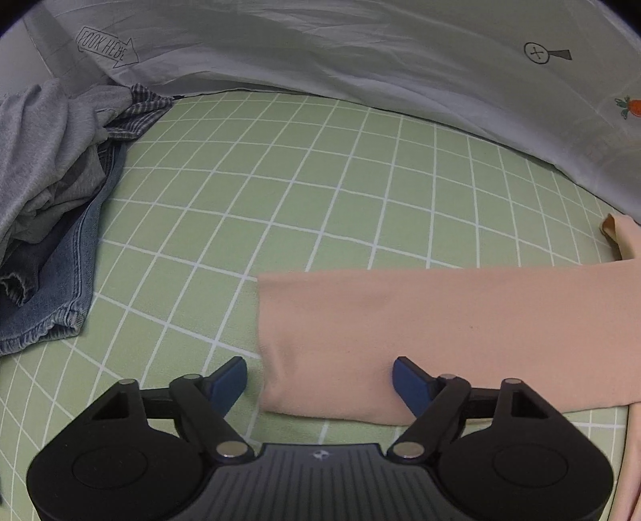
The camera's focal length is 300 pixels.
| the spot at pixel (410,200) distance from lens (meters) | 0.221 |
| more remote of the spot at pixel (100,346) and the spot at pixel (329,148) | spot at pixel (329,148) |
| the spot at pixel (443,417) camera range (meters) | 0.073 |
